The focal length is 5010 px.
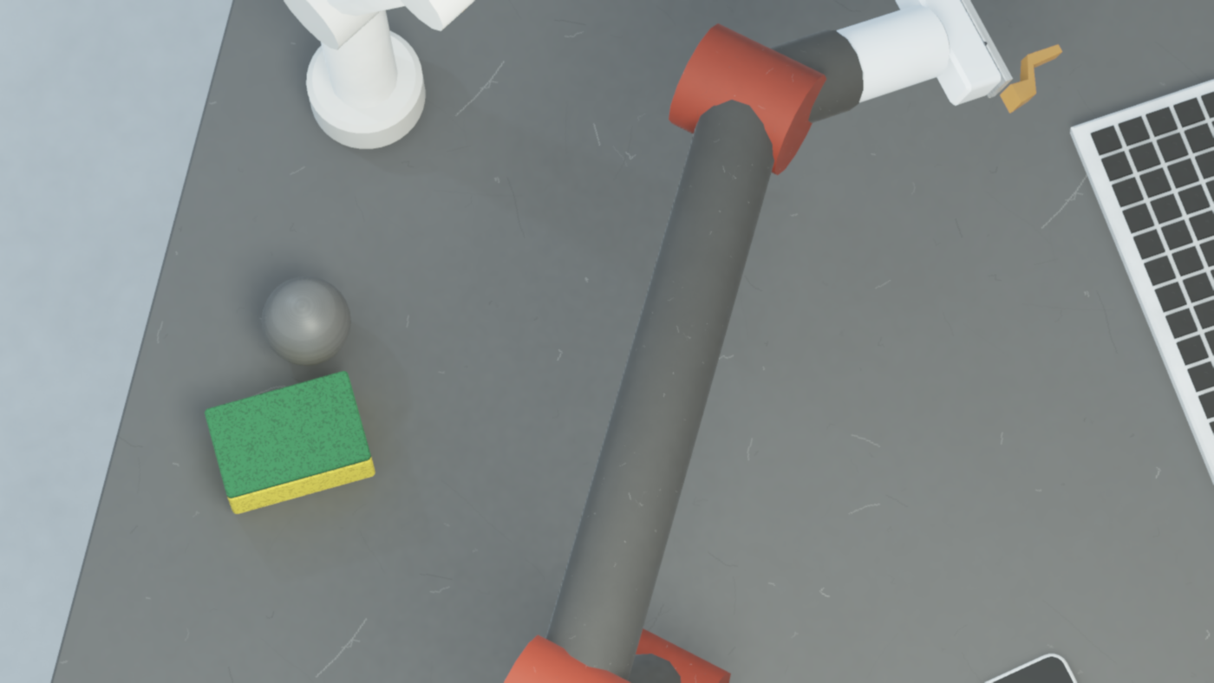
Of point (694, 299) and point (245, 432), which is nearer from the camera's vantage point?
point (694, 299)

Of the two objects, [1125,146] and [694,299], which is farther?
[1125,146]

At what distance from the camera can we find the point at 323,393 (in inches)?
124.44

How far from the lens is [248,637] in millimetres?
3149

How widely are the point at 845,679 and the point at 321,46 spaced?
53.7 cm

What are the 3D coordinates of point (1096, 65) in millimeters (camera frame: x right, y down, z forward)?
(318, -179, 3258)

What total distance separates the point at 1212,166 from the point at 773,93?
356mm

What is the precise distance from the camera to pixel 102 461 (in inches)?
162.58

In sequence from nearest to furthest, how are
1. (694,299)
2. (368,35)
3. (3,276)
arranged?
(694,299)
(368,35)
(3,276)

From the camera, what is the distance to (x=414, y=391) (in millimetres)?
3200

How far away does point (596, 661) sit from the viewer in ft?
9.19

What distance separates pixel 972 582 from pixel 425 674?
1.141ft

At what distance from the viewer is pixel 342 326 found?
3.17m

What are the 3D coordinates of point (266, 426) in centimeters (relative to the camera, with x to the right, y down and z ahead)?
(-21.4, 5.4, 315.5)

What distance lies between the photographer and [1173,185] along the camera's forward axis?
3.21 meters

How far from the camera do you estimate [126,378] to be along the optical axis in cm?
415.3

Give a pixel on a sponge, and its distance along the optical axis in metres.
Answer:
(290, 442), 3.151 metres

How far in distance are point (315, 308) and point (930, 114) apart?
42.3cm
